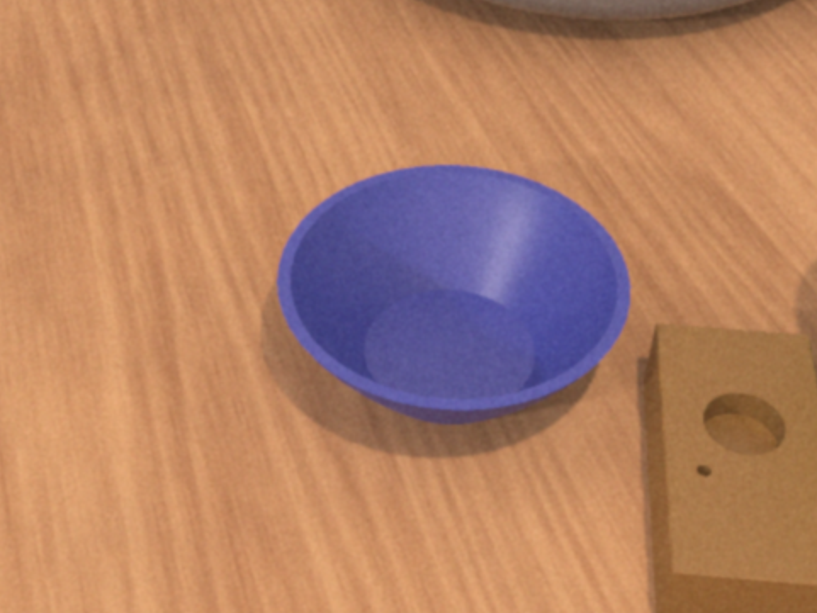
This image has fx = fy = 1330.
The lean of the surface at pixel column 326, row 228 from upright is 29°.
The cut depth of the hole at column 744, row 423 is 1 cm.
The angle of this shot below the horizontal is 45°.
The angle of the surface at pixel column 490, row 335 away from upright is 90°.
